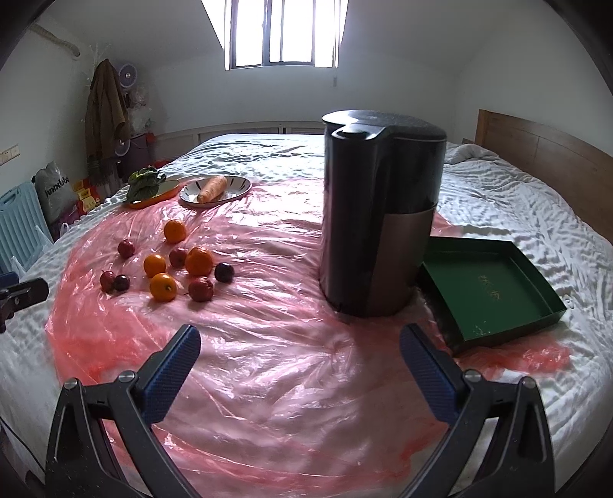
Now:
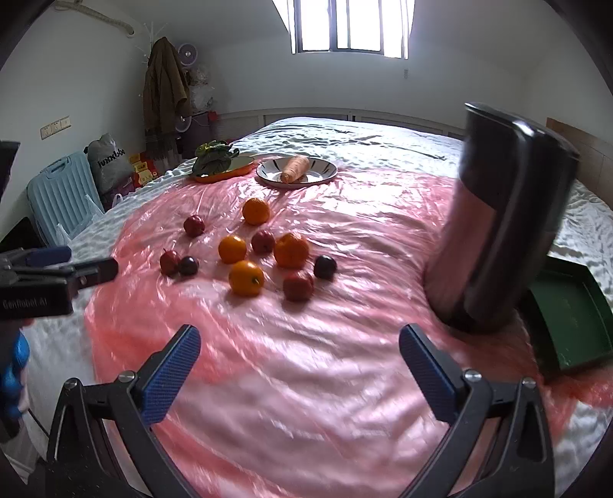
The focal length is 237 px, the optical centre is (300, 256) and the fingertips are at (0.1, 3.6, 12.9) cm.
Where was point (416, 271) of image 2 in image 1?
[310, 267]
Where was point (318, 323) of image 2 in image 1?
[213, 316]
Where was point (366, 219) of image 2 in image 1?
[266, 228]
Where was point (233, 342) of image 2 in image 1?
[151, 335]
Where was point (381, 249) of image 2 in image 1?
[277, 252]
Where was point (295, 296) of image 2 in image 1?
[198, 297]
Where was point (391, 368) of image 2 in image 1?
[270, 347]
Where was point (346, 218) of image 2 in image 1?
[247, 229]
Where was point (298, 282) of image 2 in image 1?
[198, 286]
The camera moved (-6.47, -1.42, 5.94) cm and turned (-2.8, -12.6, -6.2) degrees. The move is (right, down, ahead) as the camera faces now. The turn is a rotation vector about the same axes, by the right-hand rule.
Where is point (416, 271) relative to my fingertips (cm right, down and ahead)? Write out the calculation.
Same point in image 1: (310, 267)
Lens distortion: too large to triangulate
Depth ≈ 29.3 cm
Right of the camera ≈ 15.8 cm
Down from the camera ≈ 2.0 cm
Offset = (right, down, depth) - fingertips = (15.8, 2.0, 29.3) - (0.1, 3.6, 12.9) = (15.7, -1.6, 16.4) cm
Is that point where the fingertips would close? no
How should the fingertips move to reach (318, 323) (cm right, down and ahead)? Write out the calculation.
Same point in image 1: (213, 316)
Lens distortion: too large to triangulate
Depth ≈ 21.2 cm
Right of the camera ≈ 1.7 cm
Down from the camera ≈ 6.2 cm
Offset = (right, down, depth) - fingertips = (1.7, 6.2, 21.2) - (0.1, 3.6, 12.9) = (1.6, 2.6, 8.3) cm
Is that point where the fingertips would close? no
